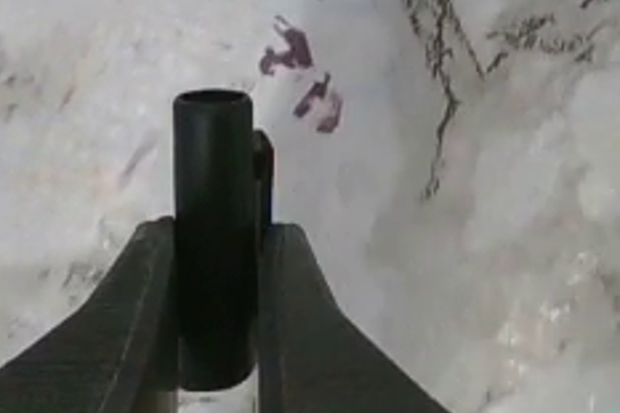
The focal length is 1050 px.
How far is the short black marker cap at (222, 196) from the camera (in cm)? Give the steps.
Physical span ≈ 4.0 cm
Edges: (219, 390), (224, 92)
Span in the image = sqrt((224 - 219)^2 + (390 - 92)^2) = 298 px
Depth = focal length * physical span / span in the image = 1050 * 4.0 / 298 = 14.1 cm
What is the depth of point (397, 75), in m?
0.185
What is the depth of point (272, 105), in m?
0.188
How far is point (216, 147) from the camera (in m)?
0.138
